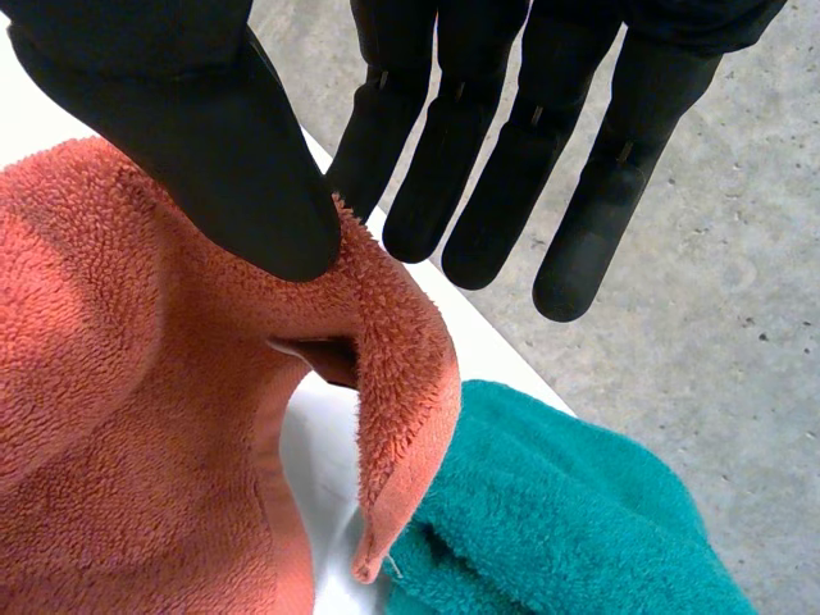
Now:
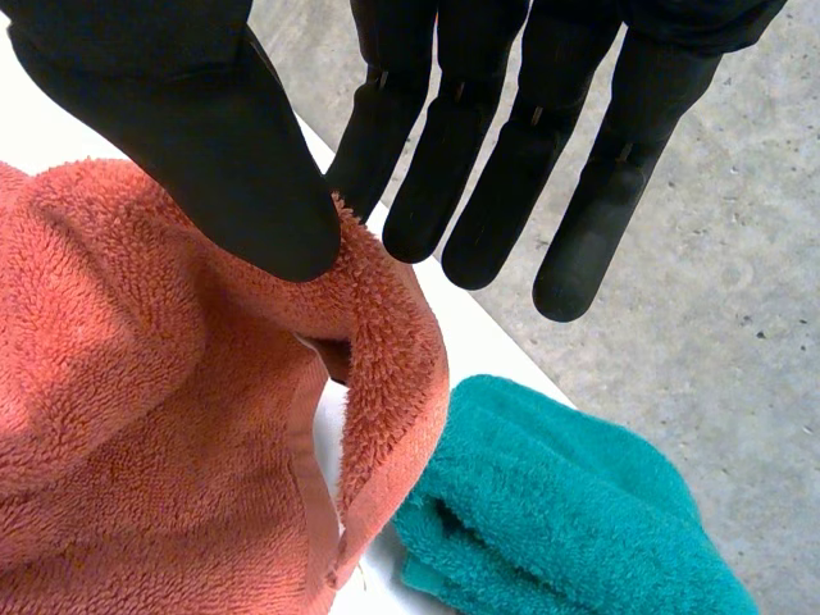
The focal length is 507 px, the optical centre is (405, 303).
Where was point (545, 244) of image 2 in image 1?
[541, 243]
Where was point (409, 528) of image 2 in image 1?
[394, 555]
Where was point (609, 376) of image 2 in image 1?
[606, 379]
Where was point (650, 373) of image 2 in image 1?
[648, 376]
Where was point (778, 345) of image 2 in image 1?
[781, 347]
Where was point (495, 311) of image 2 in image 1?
[489, 313]
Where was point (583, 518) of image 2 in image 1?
[586, 543]
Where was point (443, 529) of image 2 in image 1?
[432, 557]
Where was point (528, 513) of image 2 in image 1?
[526, 539]
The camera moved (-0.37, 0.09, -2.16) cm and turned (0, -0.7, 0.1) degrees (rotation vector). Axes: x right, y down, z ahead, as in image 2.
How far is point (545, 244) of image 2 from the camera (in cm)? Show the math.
Same point in image 1: (541, 243)
Lens distortion: small
Corrected for the turn = (541, 243) rotated by (0, 0.7, -0.1) degrees = (548, 243)
Disparity in x = 548 - 545 = 3 px, too small to triangulate
Estimated depth: about 59.1 cm
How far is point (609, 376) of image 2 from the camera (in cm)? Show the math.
Same point in image 1: (606, 379)
Lens distortion: small
Corrected for the turn = (606, 379) rotated by (0, 0.7, -0.1) degrees = (613, 379)
Disparity in x = 613 - 609 = 4 px, too small to triangulate
Estimated depth: about 61.0 cm
